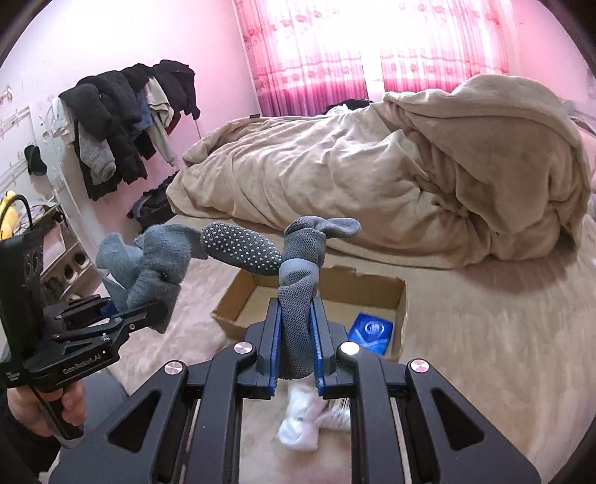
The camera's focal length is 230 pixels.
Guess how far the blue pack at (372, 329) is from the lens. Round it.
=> 29 centimetres
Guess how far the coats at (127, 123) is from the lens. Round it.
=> 93 centimetres
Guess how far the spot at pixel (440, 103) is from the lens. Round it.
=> 24 centimetres
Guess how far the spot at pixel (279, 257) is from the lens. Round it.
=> 14 centimetres
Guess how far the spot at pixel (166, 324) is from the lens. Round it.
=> 18 centimetres
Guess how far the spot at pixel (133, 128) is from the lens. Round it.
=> 104 centimetres
